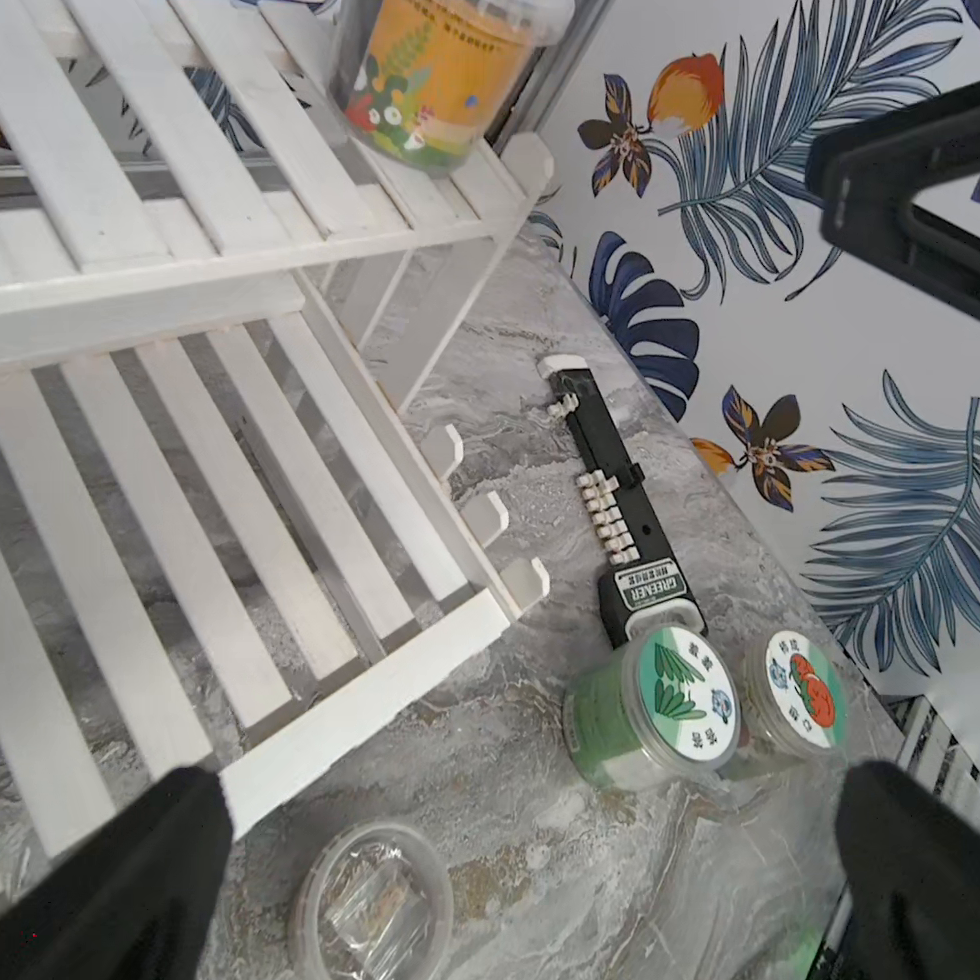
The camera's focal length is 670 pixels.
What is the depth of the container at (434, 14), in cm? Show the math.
Physical size ≈ 6.6 cm
Edges: (340, 5), (564, 28)
Size in the image = √((564 - 340)² + (28 - 5)²) = 225 px
Depth = focal length × physical size / size in the image = 670 × 6.6 / 225 = 19.7 cm
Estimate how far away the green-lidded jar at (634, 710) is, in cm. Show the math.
Physical size ≈ 11.2 cm
Edges: (564, 720), (735, 696)
Size in the image = √((735 - 564)² + (720 - 696)²) = 173 px
Depth = focal length × physical size / size in the image = 670 × 11.2 / 173 = 43.4 cm
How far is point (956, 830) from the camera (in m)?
0.076
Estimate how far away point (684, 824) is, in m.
0.467
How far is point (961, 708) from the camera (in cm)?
65.6
